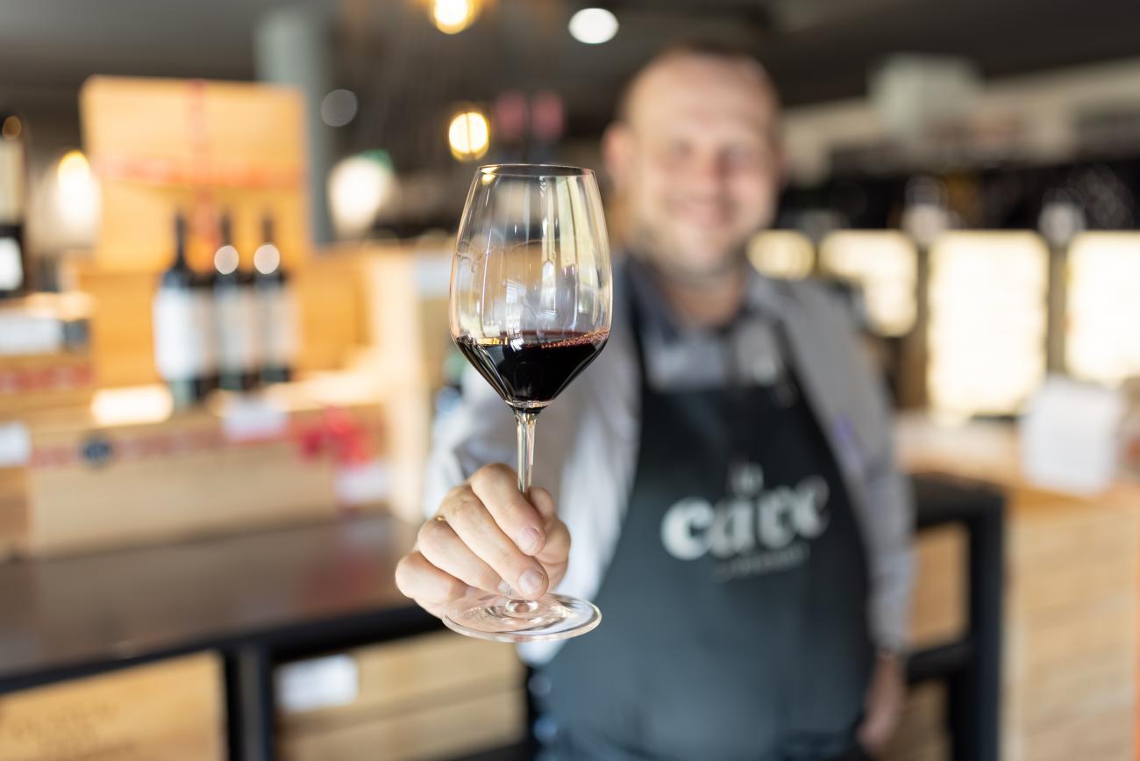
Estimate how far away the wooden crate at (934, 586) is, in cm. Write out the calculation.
Edge pixels: (944, 527), (936, 643)
True span ≈ 26.7 cm
Span in the image = √((944 - 936)² + (643 - 527)²) = 116 px
Focal length ≈ 1020 px
Distance = focal length × true span / span in the image = 1020 × 26.7 / 116 = 234.8 cm
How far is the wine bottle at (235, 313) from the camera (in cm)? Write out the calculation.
Edge pixels: (230, 216), (237, 392)
True span ≈ 36.5 cm
Span in the image = √((237 - 230)² + (392 - 216)²) = 176 px
Distance = focal length × true span / span in the image = 1020 × 36.5 / 176 = 211.5 cm
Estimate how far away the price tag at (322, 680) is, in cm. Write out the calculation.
Edge pixels: (275, 692), (359, 677)
True span ≈ 14.2 cm
Span in the image = √((359 - 275)² + (692 - 677)²) = 85 px
Distance = focal length × true span / span in the image = 1020 × 14.2 / 85 = 170.4 cm
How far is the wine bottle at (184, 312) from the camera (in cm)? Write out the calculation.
Edge pixels: (177, 215), (187, 408)
True span ≈ 38.8 cm
Span in the image = √((187 - 177)² + (408 - 215)²) = 193 px
Distance = focal length × true span / span in the image = 1020 × 38.8 / 193 = 205.1 cm
